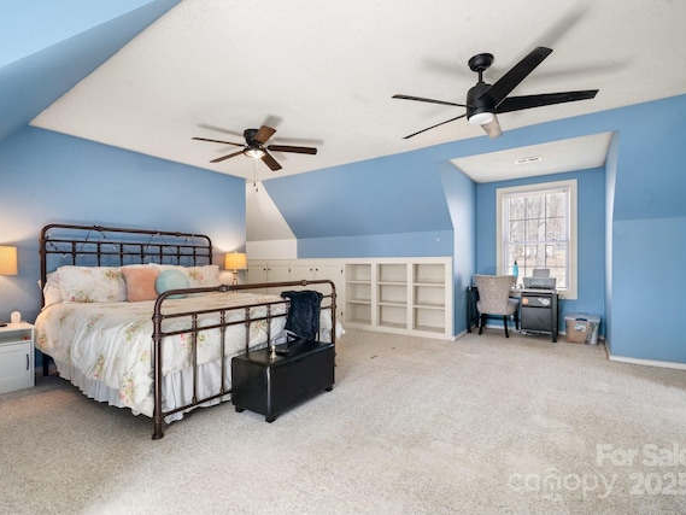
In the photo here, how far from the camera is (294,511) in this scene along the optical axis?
1.68 meters

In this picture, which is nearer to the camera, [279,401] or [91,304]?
[279,401]

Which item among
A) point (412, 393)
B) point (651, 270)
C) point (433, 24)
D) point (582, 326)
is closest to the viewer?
point (433, 24)

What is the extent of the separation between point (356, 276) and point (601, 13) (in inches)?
186

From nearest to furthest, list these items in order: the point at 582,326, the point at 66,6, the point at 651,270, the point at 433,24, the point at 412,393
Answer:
the point at 66,6
the point at 433,24
the point at 412,393
the point at 651,270
the point at 582,326

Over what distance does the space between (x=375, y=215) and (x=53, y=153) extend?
13.4 feet

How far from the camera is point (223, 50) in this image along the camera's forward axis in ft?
7.83

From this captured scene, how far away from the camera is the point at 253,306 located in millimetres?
3006

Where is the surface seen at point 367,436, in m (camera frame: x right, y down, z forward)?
(0.16, 1.17, 2.40)

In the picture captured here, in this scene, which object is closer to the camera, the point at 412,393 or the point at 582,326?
the point at 412,393

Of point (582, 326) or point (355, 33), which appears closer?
point (355, 33)

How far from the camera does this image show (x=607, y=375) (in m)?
3.65

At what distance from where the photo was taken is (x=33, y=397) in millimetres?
3020

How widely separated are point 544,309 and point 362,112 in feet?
12.4

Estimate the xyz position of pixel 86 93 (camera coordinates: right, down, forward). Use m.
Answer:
(-2.11, -1.34, 2.94)

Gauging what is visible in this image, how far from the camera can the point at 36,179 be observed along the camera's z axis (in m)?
3.69

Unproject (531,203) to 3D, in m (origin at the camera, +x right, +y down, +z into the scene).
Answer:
(2.94, -0.85, 5.79)

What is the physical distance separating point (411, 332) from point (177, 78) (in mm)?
4396

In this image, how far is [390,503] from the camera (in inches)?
68.6

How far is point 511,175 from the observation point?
554 cm

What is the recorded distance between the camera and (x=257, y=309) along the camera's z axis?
3123 millimetres

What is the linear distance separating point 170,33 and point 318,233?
457cm

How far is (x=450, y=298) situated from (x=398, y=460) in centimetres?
333
